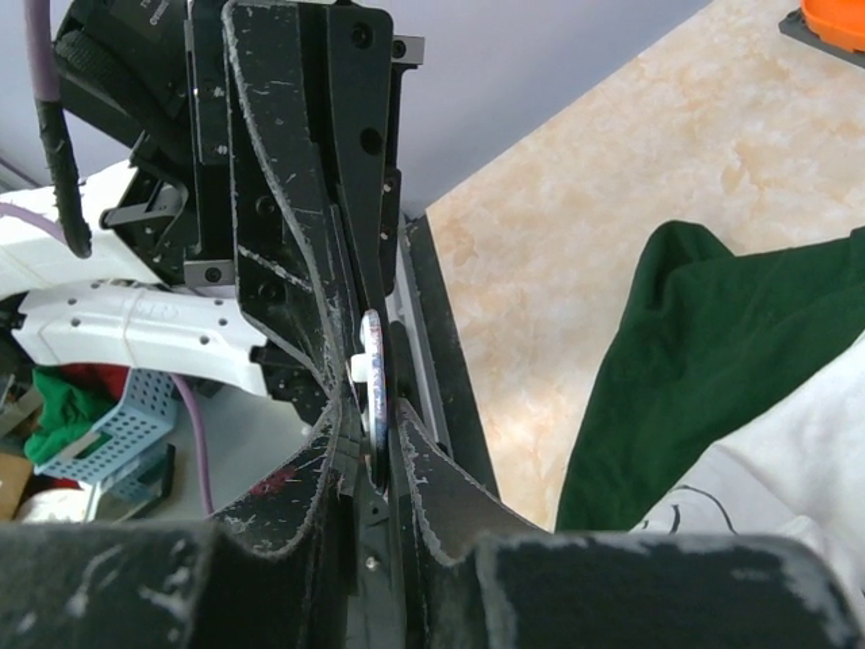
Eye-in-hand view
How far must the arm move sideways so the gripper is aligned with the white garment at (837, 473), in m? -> The left/right displacement of the white garment at (837, 473) relative to the tool tip is 0.228 meters to the right.
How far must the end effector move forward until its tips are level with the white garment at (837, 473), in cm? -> To be level with the white garment at (837, 473), the gripper must still advance 5.0 centimeters.
